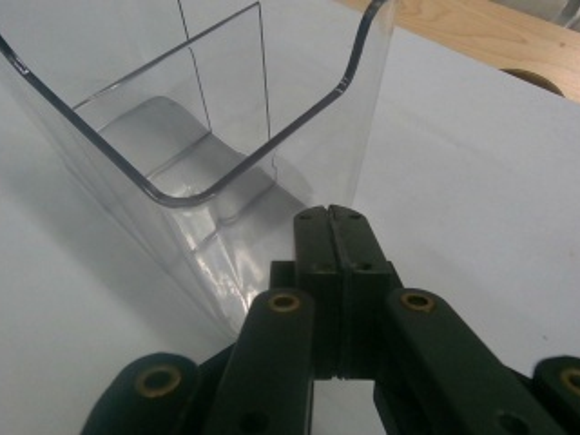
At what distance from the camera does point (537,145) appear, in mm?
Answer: 186
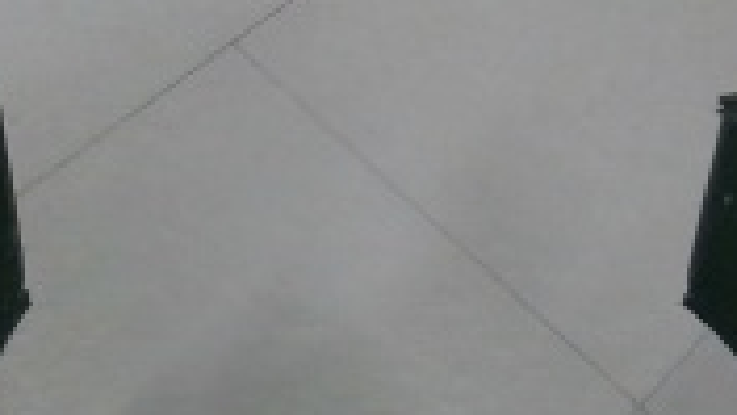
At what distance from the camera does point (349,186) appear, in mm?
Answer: 152
